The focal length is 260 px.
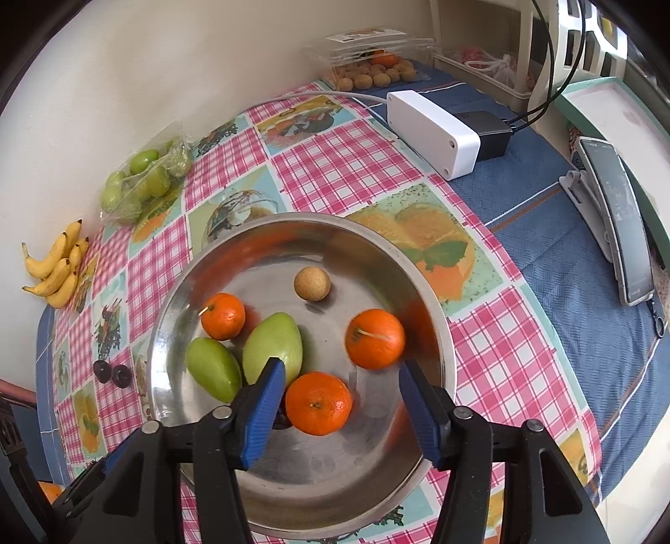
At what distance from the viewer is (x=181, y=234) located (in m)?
0.261

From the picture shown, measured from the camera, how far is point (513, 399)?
0.449 ft

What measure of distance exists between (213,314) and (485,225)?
8.98 inches

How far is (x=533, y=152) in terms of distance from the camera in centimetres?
20.0

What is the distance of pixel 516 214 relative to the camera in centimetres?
18.2

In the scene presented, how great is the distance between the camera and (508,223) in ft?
0.593

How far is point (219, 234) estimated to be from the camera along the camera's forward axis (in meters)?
0.243

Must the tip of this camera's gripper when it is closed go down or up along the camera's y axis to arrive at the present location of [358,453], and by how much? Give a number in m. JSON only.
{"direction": "down", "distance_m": 0.070}

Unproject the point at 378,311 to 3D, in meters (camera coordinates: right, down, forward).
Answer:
(0.023, 0.010, 0.154)

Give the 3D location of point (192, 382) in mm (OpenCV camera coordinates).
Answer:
(-129, 77, 191)

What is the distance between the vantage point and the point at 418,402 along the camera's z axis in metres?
0.085

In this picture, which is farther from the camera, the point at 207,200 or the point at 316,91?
the point at 316,91

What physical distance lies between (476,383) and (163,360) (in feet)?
0.811

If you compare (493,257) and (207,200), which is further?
(207,200)

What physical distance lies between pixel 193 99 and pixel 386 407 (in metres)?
0.506

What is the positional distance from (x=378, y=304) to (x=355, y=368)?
4.7cm

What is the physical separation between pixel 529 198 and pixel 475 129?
8.4cm

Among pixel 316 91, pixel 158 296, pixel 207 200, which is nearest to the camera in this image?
pixel 158 296

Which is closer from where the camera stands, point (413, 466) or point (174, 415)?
point (413, 466)

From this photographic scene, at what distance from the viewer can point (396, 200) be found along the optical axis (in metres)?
0.211

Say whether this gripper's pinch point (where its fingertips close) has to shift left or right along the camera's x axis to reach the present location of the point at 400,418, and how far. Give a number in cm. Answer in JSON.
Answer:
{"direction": "right", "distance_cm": 3.8}

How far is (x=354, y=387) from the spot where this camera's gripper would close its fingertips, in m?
0.047

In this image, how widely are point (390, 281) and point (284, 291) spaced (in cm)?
8.5

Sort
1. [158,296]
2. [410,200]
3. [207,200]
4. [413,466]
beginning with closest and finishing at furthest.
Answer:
[413,466]
[410,200]
[158,296]
[207,200]

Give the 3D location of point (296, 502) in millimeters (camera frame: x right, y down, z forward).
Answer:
(-31, 147, 137)

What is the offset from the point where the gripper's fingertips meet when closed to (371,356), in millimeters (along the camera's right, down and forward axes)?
(17, -1, 15)

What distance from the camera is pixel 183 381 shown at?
188mm
